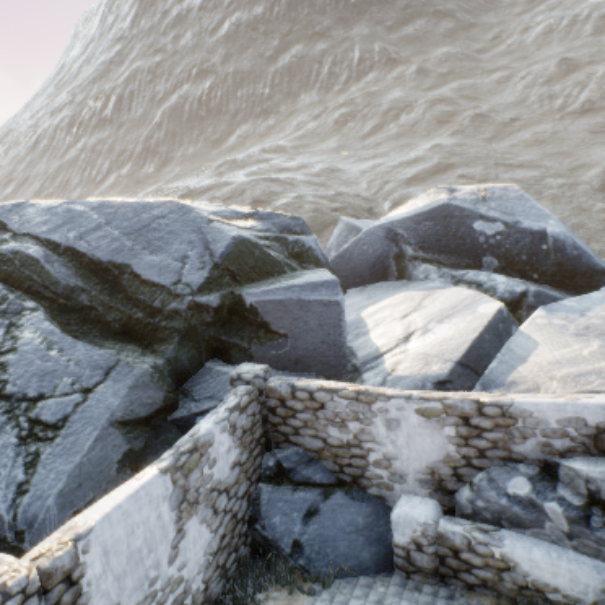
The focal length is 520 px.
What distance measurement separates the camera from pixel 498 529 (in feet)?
29.9

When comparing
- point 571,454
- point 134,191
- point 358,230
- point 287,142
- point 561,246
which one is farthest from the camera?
point 134,191

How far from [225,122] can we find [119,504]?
246 feet

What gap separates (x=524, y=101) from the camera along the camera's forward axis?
55.2m

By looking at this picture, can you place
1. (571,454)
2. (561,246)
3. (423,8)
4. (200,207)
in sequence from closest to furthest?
(571,454), (200,207), (561,246), (423,8)

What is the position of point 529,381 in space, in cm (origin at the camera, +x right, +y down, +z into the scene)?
(437, 153, 1128)

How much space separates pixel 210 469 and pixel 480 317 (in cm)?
758

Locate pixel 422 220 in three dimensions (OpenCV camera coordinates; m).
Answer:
(3.83, -2.80, 18.19)

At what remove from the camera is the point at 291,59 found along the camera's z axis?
78.2 meters

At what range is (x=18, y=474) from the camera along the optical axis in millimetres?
8545

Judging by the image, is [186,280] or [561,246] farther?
[561,246]

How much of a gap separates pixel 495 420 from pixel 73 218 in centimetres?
1146

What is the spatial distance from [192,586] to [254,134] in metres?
69.4

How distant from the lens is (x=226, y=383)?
11.9 metres

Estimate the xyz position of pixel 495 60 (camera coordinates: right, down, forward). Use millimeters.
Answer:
(23317, -30275, 68517)

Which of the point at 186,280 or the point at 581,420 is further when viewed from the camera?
the point at 186,280

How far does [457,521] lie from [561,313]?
6.52m

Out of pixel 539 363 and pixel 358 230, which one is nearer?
pixel 539 363

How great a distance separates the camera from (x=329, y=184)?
1648 inches

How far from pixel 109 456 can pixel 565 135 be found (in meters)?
47.2

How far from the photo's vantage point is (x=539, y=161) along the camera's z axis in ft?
138

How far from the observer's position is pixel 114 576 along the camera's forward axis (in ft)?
21.8

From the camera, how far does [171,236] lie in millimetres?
13890
